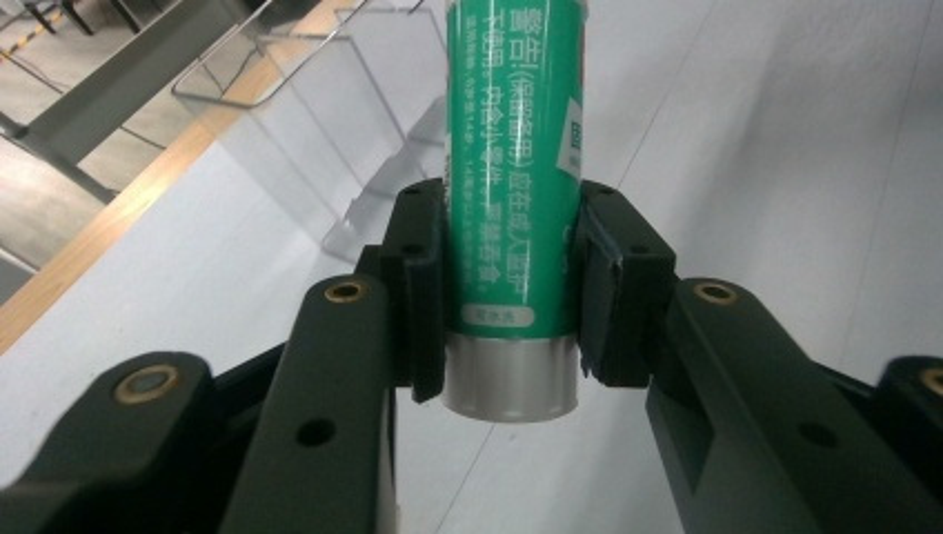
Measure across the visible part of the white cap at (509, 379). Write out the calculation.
Real size: about 1.7 cm
Edges: (508, 421), (510, 339)
Apparent size = sqrt((510 - 508)^2 + (421 - 339)^2) = 82 px
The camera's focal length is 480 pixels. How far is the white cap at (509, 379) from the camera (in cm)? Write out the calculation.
Distance = focal length * real size / apparent size = 480 * 1.7 / 82 = 10.0 cm
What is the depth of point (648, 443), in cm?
15.2
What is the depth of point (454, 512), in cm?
15.9
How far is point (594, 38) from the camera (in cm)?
28.3
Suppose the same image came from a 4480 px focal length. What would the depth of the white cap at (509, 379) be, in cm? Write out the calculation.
Distance = focal length * real size / apparent size = 4480 * 1.7 / 82 = 92.9 cm
